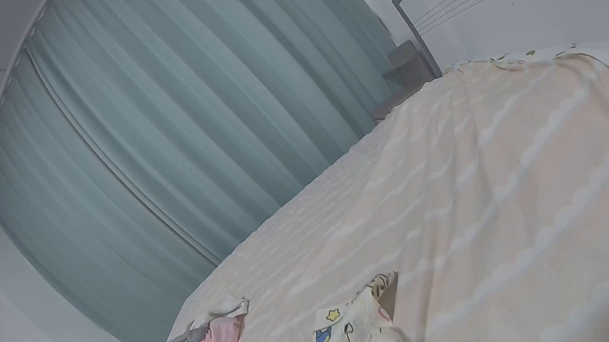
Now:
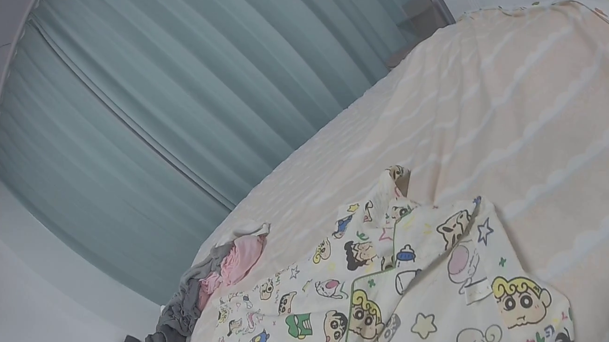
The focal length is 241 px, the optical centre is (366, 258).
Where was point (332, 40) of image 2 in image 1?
[317, 93]
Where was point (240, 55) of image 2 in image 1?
[225, 107]
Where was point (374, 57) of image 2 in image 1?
[360, 109]
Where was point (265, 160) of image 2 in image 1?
[250, 214]
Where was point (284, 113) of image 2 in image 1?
[269, 168]
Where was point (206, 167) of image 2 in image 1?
[191, 221]
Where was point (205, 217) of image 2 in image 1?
[189, 267]
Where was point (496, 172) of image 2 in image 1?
[504, 300]
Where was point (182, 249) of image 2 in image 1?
[166, 301]
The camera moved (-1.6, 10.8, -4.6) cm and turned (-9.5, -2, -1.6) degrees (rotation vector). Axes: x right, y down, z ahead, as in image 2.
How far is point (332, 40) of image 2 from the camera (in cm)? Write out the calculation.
Match in image 1: (317, 93)
Lens distortion: too large to triangulate
Depth ~ 102.3 cm
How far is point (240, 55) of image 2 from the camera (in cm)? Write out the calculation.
Match in image 1: (225, 107)
Lens distortion: too large to triangulate
Depth ~ 96.2 cm
